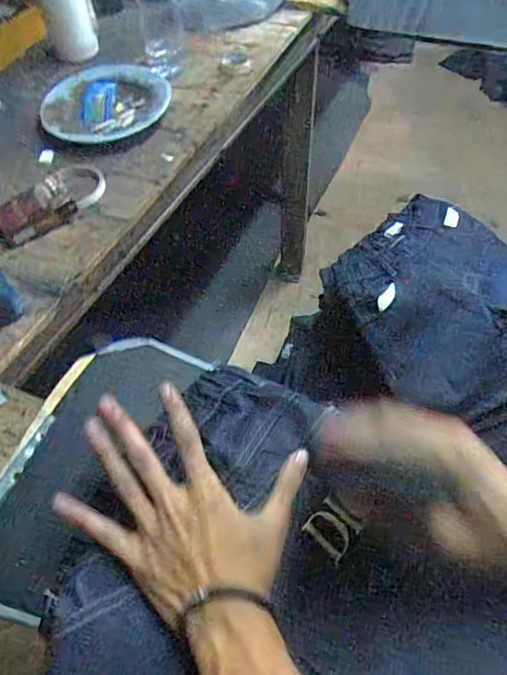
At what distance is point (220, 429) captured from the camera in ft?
1.488

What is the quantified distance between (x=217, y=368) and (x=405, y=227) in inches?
24.29

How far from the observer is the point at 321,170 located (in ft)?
6.106

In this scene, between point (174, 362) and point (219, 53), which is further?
point (219, 53)

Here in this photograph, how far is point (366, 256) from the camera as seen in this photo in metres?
0.950

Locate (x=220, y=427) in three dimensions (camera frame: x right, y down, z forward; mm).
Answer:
(-28, 78, 455)

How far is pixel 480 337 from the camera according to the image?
2.942ft

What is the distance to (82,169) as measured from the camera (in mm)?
769

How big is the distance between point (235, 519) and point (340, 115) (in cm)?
152.6

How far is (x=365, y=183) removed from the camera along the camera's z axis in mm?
1955

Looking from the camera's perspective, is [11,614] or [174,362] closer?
[11,614]

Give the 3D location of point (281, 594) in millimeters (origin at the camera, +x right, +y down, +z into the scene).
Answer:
(21, 193, 393)

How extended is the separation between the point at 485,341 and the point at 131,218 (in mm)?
615

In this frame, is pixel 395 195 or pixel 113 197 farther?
pixel 395 195

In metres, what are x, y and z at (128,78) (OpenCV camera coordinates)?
(-0.207, -0.427, 0.866)

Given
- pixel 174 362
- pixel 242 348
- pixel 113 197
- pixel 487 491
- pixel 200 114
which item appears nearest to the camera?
pixel 487 491

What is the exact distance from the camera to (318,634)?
1.255 ft

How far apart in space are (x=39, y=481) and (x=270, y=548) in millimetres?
212

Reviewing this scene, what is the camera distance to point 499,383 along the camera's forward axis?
911 millimetres

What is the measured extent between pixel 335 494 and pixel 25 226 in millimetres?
516

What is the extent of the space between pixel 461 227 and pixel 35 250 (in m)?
0.724

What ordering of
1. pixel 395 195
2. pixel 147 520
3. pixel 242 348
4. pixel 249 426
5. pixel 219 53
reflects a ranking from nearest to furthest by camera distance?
pixel 147 520 → pixel 249 426 → pixel 219 53 → pixel 242 348 → pixel 395 195

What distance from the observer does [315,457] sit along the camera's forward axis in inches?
16.55
